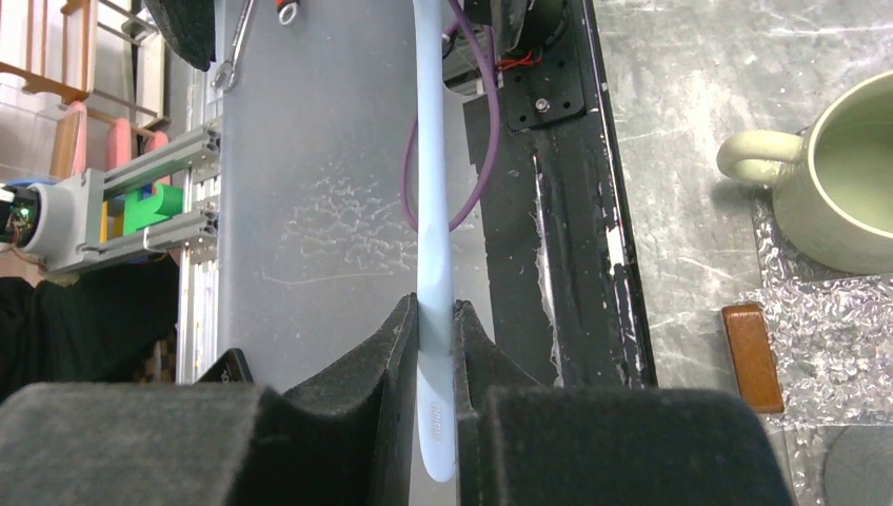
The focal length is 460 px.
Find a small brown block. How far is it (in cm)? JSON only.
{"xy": [742, 316], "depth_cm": 25.4}
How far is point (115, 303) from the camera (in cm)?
84.6
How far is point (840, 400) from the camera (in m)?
0.288
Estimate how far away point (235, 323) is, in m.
0.568
